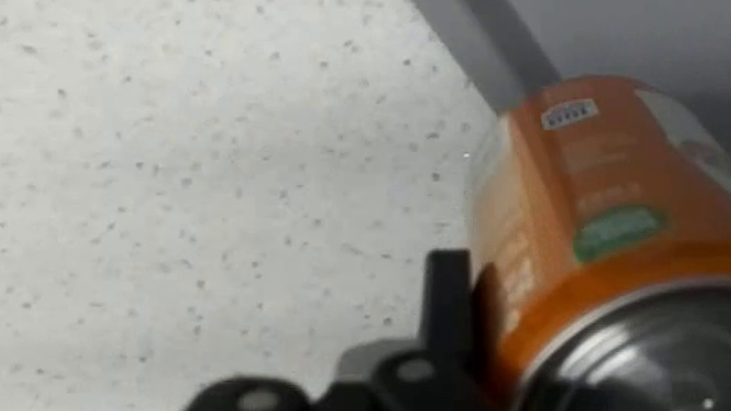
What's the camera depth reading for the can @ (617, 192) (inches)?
5.8

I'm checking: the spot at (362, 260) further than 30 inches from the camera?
No.

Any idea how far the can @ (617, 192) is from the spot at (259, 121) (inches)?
7.1

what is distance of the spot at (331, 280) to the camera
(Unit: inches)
13.2

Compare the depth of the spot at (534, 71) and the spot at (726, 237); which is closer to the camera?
spot at (726, 237)

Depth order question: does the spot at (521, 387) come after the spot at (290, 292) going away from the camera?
No.

